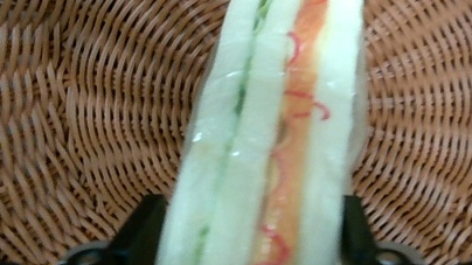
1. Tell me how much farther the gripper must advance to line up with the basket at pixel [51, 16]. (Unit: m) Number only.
0.066
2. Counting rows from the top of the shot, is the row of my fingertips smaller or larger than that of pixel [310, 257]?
Smaller
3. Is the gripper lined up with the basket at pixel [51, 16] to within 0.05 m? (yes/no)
No
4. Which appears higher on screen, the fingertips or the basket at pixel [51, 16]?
The basket at pixel [51, 16]
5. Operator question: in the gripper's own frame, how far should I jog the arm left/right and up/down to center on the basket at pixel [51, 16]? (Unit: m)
left: 0.101 and up: 0.068
